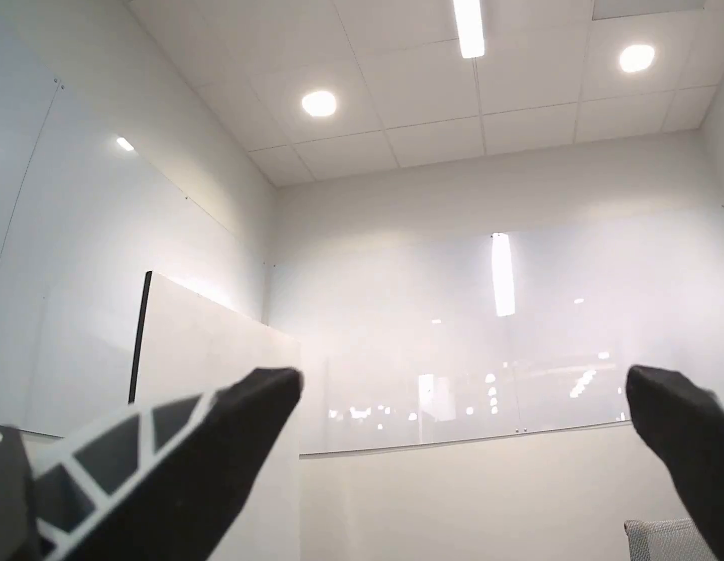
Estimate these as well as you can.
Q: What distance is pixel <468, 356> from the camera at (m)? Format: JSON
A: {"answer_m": 2.82}
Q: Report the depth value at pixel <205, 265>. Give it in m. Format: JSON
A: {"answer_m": 2.70}
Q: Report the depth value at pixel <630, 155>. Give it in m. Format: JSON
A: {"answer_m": 2.95}
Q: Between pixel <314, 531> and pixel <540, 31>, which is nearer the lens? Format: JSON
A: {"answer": "pixel <540, 31>"}
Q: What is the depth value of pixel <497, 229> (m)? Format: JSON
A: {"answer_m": 3.05}
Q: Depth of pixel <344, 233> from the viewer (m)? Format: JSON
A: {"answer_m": 3.36}
